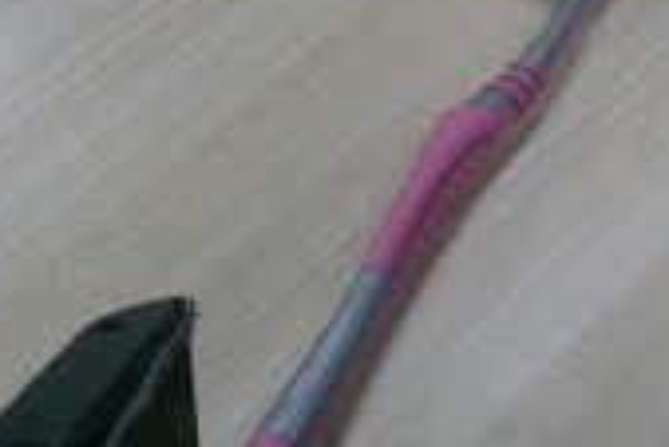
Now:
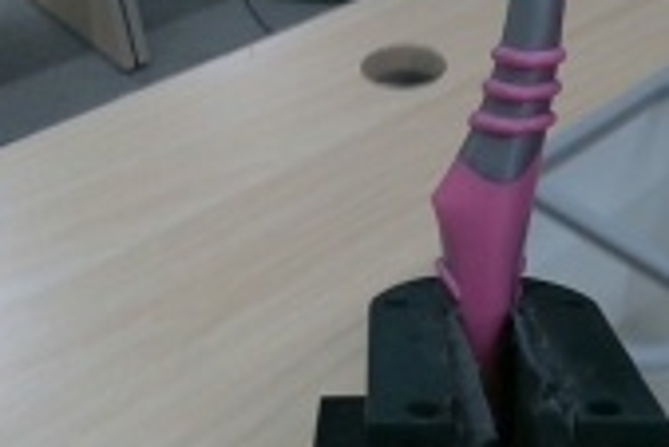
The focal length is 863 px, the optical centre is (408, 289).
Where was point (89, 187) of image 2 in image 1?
out of view
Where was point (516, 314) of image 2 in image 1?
on the gripper
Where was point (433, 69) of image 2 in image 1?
out of view
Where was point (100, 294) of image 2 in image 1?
out of view
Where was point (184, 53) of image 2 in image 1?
out of view
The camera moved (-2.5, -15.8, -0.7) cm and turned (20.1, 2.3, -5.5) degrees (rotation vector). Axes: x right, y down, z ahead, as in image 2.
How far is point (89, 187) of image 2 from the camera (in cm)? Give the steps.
In image 1: out of view, so can't triangulate
Depth ≈ 41.7 cm
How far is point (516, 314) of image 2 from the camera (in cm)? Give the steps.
In image 1: it moves with the camera, so can't triangulate
Depth ≈ 9.7 cm
